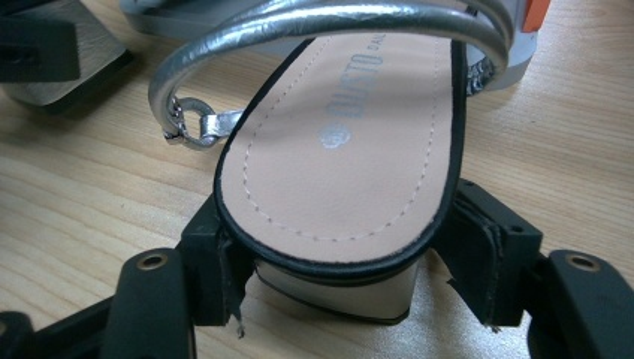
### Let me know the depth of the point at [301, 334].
10.0 centimetres from the camera.

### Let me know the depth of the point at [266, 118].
7.2 centimetres from the camera.

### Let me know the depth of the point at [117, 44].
17.3 centimetres from the camera.

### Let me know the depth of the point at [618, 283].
5.3 centimetres from the camera.

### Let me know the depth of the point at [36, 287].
11.7 centimetres from the camera.

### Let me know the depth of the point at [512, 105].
14.0 centimetres from the camera.

